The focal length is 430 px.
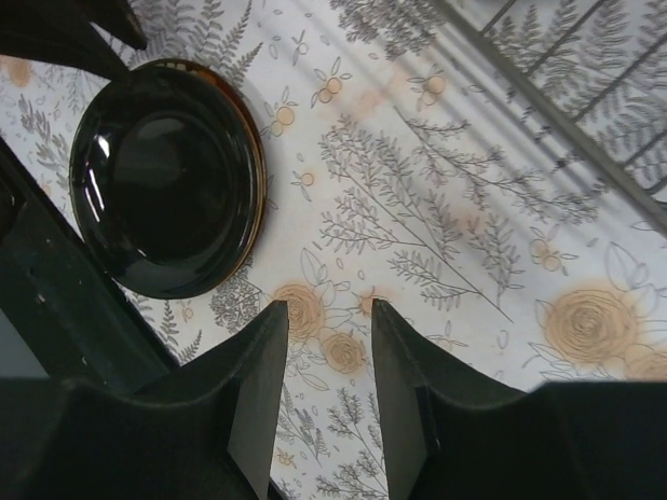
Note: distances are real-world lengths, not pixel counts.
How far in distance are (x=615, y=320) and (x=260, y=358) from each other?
203mm

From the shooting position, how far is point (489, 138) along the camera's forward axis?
22.9cm

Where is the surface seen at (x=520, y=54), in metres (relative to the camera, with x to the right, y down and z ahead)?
(0.097, -0.101, 0.218)

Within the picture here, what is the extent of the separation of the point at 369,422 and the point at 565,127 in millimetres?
208

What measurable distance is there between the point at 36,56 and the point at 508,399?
29.1 cm

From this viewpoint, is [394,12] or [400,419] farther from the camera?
[394,12]

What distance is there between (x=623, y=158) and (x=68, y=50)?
0.30 metres

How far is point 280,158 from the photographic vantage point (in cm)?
27.6

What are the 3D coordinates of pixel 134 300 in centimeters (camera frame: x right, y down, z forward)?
(-15.9, 4.0, 33.7)

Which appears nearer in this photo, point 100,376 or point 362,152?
point 362,152

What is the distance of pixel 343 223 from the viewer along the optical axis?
0.869ft

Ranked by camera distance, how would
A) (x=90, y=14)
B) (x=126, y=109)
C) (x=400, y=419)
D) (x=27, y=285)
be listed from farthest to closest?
1. (x=27, y=285)
2. (x=126, y=109)
3. (x=90, y=14)
4. (x=400, y=419)

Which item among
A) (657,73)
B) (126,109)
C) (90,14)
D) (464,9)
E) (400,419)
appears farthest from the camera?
(126,109)

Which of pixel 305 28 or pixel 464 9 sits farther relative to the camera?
pixel 305 28

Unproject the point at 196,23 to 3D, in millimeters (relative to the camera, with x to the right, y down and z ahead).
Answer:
(-93, -154, 287)

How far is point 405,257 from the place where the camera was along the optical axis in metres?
0.25

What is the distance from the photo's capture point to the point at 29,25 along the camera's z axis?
0.22 m

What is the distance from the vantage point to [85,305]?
36.1 centimetres

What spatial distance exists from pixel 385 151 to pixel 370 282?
8.0 cm

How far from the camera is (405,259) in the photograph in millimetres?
253

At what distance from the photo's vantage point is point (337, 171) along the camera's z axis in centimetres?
26.3

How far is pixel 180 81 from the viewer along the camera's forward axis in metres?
0.26

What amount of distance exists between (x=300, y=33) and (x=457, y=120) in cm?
11.1
